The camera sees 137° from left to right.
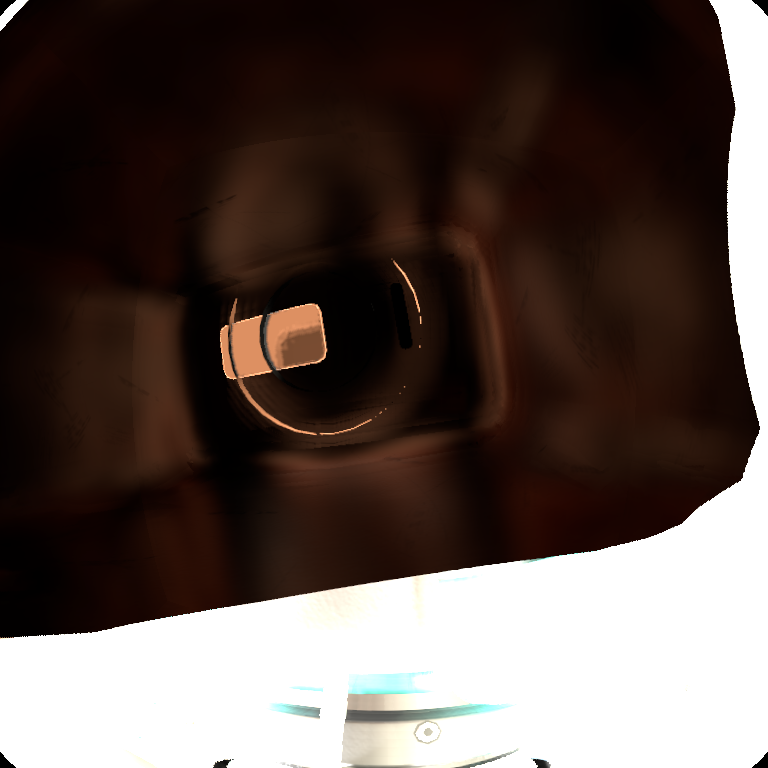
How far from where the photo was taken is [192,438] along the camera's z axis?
0.202 ft

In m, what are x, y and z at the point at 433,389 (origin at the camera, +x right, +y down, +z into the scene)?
(0.010, 0.001, 0.061)

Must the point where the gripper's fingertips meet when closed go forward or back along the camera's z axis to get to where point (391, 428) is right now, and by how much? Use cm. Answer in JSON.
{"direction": "back", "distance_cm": 9.8}

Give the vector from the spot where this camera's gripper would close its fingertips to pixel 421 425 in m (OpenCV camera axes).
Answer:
(0.008, 0.000, -0.099)

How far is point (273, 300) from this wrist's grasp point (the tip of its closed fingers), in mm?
102

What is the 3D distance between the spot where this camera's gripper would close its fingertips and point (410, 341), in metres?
0.100

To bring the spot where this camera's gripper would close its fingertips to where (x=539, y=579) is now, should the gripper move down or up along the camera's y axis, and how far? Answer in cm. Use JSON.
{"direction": "down", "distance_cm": 3.0}

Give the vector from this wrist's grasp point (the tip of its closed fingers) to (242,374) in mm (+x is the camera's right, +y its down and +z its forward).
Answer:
(-29, -10, -95)

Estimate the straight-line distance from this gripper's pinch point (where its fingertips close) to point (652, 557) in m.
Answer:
1.263

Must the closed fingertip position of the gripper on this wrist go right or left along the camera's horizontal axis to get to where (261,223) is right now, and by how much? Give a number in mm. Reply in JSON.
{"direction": "left", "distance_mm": 17}

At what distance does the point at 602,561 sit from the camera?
0.153ft

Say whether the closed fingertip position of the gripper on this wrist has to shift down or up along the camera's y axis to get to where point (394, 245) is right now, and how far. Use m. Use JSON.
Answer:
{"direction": "up", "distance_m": 0.034}

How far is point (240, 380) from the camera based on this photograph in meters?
0.064

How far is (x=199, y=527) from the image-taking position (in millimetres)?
29

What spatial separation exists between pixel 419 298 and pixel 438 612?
54 mm

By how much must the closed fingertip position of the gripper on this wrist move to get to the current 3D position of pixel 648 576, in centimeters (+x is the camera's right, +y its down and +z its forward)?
(93.0, 66.8, 54.7)

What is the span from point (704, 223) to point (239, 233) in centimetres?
5.4

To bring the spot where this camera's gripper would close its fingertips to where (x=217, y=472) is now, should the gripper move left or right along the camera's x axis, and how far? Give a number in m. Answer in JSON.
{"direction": "left", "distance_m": 0.033}

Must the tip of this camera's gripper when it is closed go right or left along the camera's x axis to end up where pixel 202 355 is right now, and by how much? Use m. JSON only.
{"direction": "left", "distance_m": 0.040}

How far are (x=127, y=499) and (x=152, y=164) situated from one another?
4.7 cm
